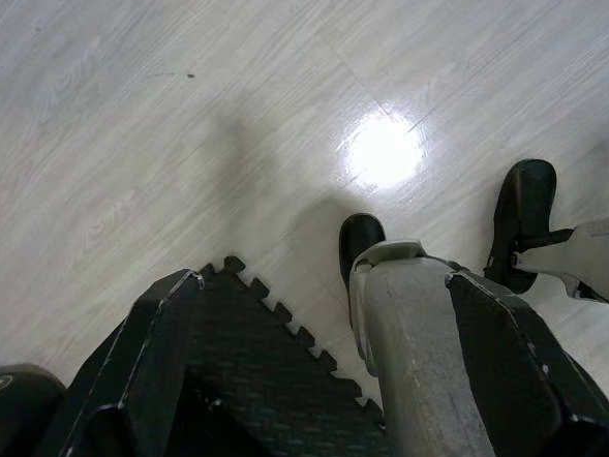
Query: I'd like the distance from the camera to the spot at 39,188.
Result: Roughly 0.657 metres
Query: Q: distance between the spot at 482,113 and the spot at 576,168?
Result: Roughly 0.155 metres
Query: Is the spot at 482,113 less than 1 metre out from the lens? Write 1 for yes and 0 for no.
Result: 1
